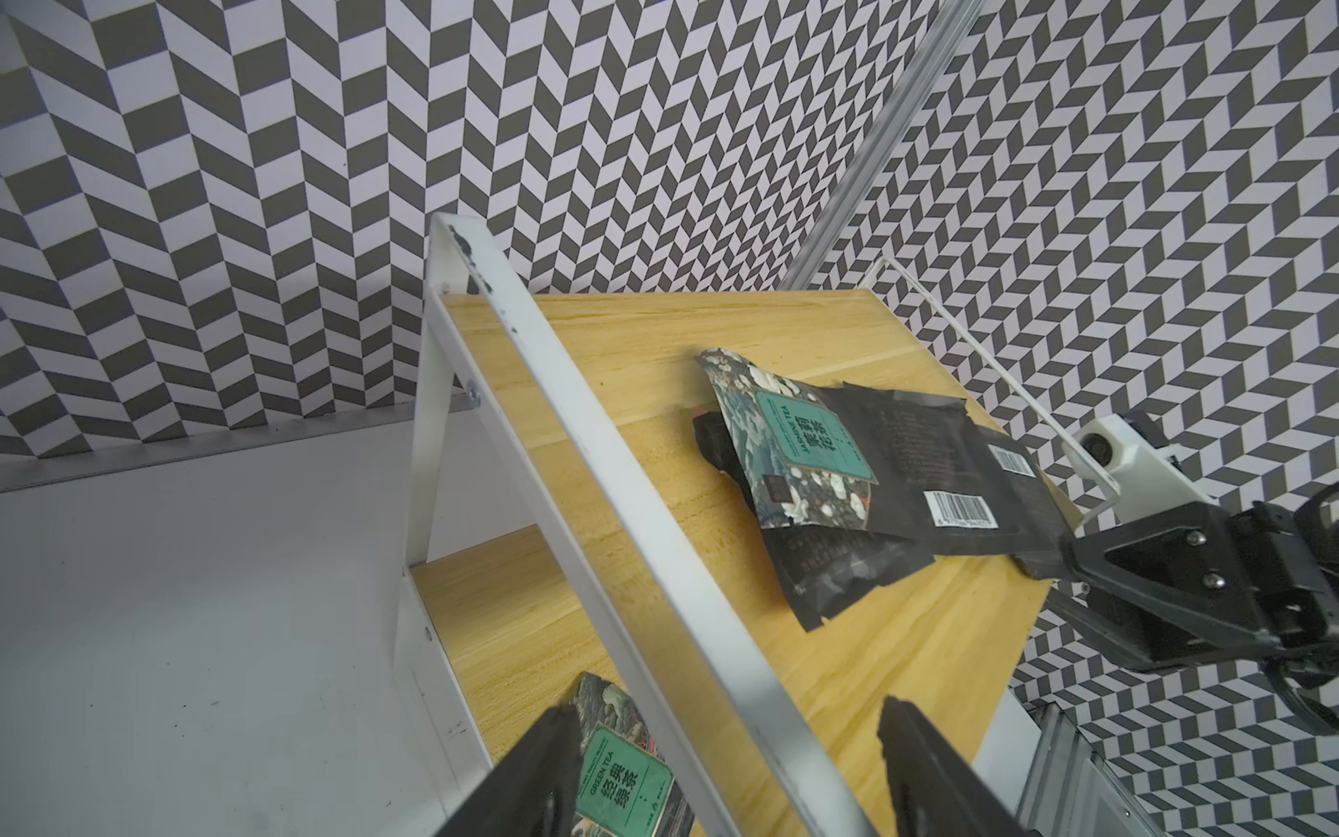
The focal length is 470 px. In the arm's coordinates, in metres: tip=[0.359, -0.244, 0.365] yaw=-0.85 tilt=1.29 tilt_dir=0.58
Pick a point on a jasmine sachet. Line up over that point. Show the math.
Jasmine sachet: at (790, 448)
Spot straight below the gripper: (672, 718)
Gap right in the picture ≈ 0.039 m
Gap up in the picture ≈ 0.084 m
Picture right, in the arm's axes = (cos(yaw), sin(yaw)) = (cos(-0.85), sin(-0.85)) = (0.660, -0.751)
Picture up, in the arm's axes = (-sin(yaw), cos(yaw)) = (0.751, 0.660)
Move = gap right × picture right + gap up × picture up = 0.039 × (0.660, -0.751) + 0.084 × (0.751, 0.660) = (0.089, 0.026) m
Goal = tip + move = (0.359, -0.244) + (0.089, 0.026) = (0.448, -0.218) m
Distance to move = √(0.089² + 0.026²) = 0.093 m
Lined up to begin with (within 0.02 m)? 0.093 ≥ 0.02, so no
